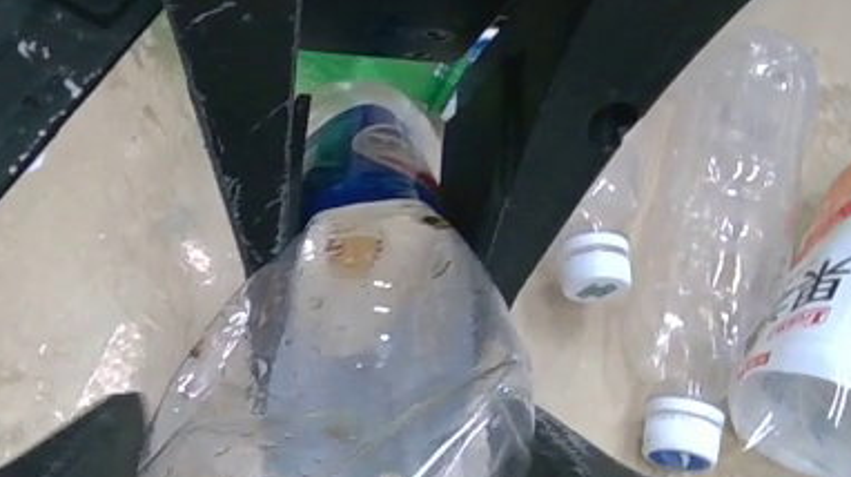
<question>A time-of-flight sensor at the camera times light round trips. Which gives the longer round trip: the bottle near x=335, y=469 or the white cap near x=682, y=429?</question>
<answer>the white cap</answer>
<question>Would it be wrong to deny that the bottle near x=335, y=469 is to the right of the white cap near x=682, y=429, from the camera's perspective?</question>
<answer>no</answer>
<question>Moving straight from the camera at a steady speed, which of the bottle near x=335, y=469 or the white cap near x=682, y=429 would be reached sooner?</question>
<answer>the bottle</answer>
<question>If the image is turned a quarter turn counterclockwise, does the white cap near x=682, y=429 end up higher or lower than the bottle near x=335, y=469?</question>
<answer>higher</answer>
